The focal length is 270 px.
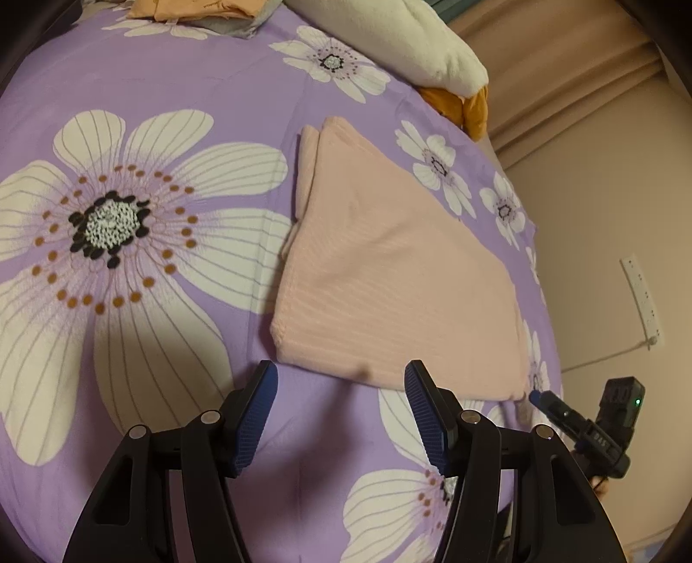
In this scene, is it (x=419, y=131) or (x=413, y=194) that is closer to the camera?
(x=413, y=194)

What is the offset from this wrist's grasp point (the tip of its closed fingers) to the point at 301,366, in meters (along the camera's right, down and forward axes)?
(-0.023, 0.002, 0.005)

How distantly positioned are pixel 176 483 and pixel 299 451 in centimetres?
6.5

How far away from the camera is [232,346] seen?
0.120m

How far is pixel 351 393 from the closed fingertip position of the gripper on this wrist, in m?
0.031

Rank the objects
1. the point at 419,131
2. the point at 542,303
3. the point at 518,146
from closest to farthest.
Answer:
1. the point at 419,131
2. the point at 542,303
3. the point at 518,146

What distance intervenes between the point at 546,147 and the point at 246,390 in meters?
1.868

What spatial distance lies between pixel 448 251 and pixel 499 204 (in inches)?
19.82

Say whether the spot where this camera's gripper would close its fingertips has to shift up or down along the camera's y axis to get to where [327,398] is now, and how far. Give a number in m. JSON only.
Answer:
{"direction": "down", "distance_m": 0.022}

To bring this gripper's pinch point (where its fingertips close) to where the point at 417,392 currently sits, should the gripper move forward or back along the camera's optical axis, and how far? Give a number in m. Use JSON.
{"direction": "back", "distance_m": 0.030}

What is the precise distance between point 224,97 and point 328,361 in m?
0.255

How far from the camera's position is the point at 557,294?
938 mm

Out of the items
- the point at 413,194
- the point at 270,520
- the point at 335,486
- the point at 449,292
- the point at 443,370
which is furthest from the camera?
the point at 413,194

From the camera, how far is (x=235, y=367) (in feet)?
0.383

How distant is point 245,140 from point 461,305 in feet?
0.857

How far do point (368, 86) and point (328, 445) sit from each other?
576 mm

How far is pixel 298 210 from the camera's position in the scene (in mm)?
178

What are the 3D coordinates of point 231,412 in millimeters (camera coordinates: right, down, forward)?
(-38, 38, 76)

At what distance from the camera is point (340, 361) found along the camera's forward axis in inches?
5.80

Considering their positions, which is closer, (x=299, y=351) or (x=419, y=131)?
(x=299, y=351)

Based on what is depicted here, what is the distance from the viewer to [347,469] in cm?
12.8

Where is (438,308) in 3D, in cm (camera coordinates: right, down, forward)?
(8.5, 1.1, 23.4)

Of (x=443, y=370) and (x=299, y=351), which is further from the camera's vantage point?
(x=443, y=370)

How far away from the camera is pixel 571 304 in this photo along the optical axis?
0.866m

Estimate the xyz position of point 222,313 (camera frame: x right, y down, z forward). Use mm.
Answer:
(-61, 9, 123)

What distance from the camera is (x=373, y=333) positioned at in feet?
0.568

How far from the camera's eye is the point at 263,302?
0.140m
